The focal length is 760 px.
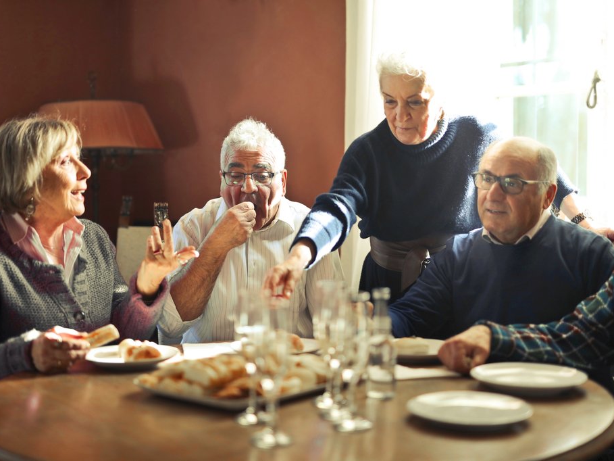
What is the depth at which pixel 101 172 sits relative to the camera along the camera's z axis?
5122 mm

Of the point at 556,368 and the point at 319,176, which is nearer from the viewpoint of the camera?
the point at 556,368

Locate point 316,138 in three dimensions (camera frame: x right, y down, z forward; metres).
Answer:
(0.05, -0.48, 4.01)

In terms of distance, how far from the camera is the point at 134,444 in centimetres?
119

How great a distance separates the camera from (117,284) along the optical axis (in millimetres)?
2134

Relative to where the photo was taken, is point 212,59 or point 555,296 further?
point 212,59

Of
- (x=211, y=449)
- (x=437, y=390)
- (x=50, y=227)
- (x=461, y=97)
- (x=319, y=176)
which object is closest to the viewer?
(x=211, y=449)

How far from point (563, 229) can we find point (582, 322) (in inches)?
16.1

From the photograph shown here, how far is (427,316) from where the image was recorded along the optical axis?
7.24 feet

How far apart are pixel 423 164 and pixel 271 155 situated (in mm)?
502

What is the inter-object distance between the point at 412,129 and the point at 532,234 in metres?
0.55

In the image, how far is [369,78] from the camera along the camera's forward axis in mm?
3585

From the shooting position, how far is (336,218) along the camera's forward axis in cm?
239

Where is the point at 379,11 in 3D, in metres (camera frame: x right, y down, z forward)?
(0.33, -1.00, 3.50)

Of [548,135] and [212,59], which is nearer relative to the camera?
[548,135]

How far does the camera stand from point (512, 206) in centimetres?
208

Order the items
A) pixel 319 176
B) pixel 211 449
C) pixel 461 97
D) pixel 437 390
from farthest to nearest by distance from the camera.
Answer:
pixel 319 176, pixel 461 97, pixel 437 390, pixel 211 449

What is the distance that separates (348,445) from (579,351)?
2.58 feet

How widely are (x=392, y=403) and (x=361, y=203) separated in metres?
1.19

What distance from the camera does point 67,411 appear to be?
1.38 meters

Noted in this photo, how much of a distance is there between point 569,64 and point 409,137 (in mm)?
1145

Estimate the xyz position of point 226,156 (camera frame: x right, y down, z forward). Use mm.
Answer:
(-264, -243, 2498)

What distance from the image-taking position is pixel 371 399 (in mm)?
1435
